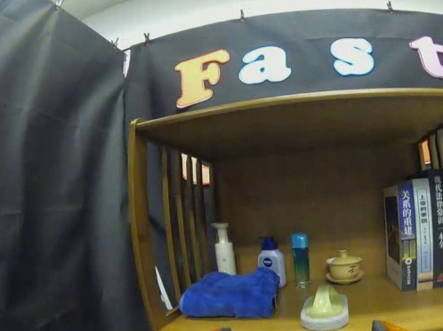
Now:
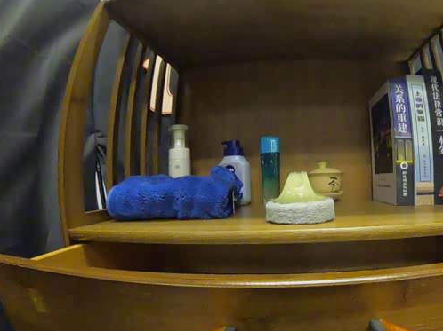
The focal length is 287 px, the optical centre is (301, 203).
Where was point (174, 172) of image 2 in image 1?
[223, 265]
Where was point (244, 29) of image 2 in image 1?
[265, 136]
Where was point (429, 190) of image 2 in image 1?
[429, 278]
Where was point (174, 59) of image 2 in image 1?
[205, 155]
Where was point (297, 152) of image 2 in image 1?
[322, 239]
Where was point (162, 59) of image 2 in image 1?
[195, 159]
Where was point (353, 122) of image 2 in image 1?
[370, 208]
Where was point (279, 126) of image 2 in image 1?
[305, 214]
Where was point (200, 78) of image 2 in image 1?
[231, 171]
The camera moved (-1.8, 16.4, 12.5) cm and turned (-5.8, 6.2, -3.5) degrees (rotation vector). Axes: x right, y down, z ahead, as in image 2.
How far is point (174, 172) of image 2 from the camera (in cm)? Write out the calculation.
Match in image 1: (223, 265)
Lens distortion: too large to triangulate
Depth by eye ≈ 56.1 cm
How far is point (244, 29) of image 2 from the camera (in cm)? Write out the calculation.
Match in image 1: (265, 136)
Lens distortion: too large to triangulate
Depth by eye ≈ 46.6 cm
